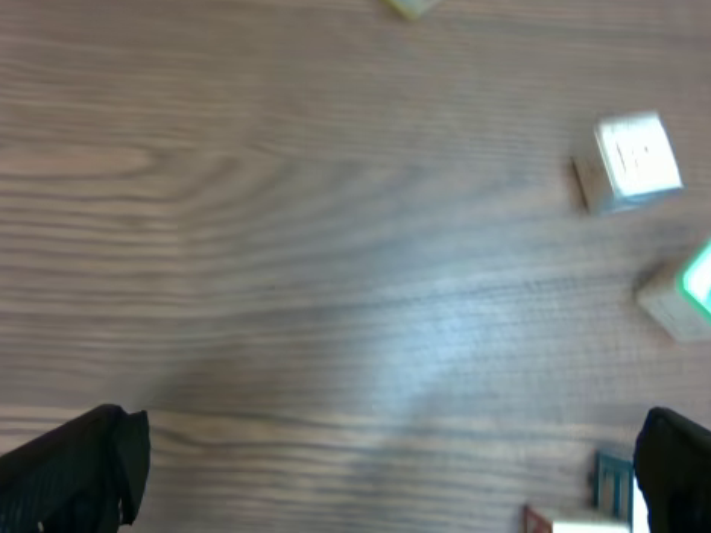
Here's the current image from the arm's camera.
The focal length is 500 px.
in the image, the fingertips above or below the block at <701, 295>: below
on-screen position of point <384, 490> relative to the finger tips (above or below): below
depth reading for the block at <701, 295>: 0.207 meters
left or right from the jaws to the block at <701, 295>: right
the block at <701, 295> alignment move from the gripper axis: 0.139 meters to the right, 0.032 meters down
